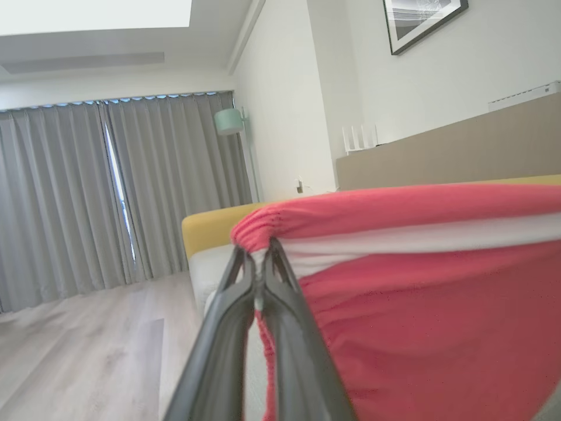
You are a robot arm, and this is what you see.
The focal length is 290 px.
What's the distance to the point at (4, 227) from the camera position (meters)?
2.53
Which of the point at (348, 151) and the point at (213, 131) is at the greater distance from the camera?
point at (213, 131)
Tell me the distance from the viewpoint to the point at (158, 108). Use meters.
3.11
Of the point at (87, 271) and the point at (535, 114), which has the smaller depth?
point at (535, 114)
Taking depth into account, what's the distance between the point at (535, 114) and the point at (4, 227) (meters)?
3.85
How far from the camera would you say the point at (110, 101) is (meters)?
2.93
